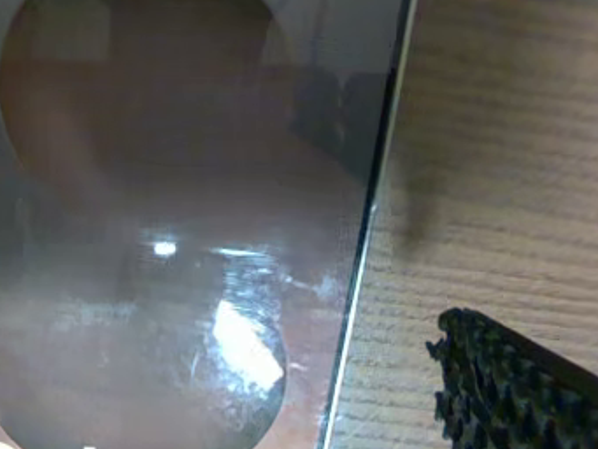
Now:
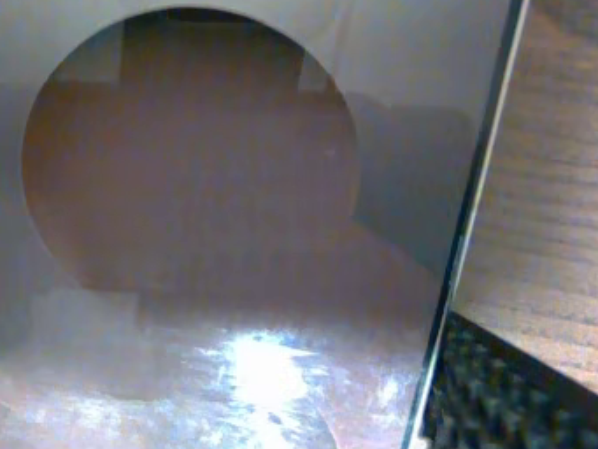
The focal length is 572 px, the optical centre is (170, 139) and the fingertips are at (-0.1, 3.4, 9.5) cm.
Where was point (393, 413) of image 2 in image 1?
[331, 307]
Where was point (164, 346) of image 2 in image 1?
[128, 254]
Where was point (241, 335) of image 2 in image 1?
[194, 243]
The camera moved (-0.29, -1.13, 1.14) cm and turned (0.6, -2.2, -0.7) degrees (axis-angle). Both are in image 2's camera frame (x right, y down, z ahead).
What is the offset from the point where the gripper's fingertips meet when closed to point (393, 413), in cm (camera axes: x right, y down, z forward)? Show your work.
Same point in image 1: (331, 307)
Lens distortion: small
Without the rotation = (331, 307) rotated by (-0.6, 2.2, 0.7) degrees = (353, 318)
Disparity in y = 318 - 413 = -95 px
Pixels from centre = 318 - 139 = 179 px
Depth = (focal length * move down - pixels from centre * move ahead) / disparity = (572 * (-1.13) - 179 * 1.14) / (-95) = (-646.36 - 204.06) / (-95) = -850.42 / (-95) = 9.0 cm
Right of the camera = (x - centre x) * depth / focal length = (393 - 170) * 9.0 / 572 = 3.5 cm
Down from the camera = (y - centre y) * depth / focal length = (413 - 139) * 9.0 / 572 = 4.3 cm
From the fingertips = (right, down, depth) - fingertips = (3.5, 4.3, 9.0) - (-0.1, 3.4, 9.5) = (3.6, 0.9, -0.5) cm
Between the fingers? maybe
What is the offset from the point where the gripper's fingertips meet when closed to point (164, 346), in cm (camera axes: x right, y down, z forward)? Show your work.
Same point in image 1: (128, 254)
Lens distortion: small
Without the rotation = (128, 254) rotated by (-0.6, 2.2, 0.7) degrees = (149, 260)
Disparity in y = 260 - 346 = -86 px
Pixels from centre = 260 - 139 = 121 px
Depth = (focal length * move down - pixels from centre * move ahead) / disparity = (572 * (-1.13) - 121 * 1.14) / (-86) = (-646.36 - 137.94) / (-86) = -784.3 / (-86) = 9.1 cm
Right of the camera = (x - centre x) * depth / focal length = (164 - 170) * 9.1 / 572 = -0.1 cm
Down from the camera = (y - centre y) * depth / focal length = (346 - 139) * 9.1 / 572 = 3.3 cm
From the fingertips = (right, down, depth) - fingertips = (-0.1, 3.3, 9.1) - (-0.1, 3.4, 9.5) = (0.0, -0.1, -0.4) cm
Between the fingers? yes
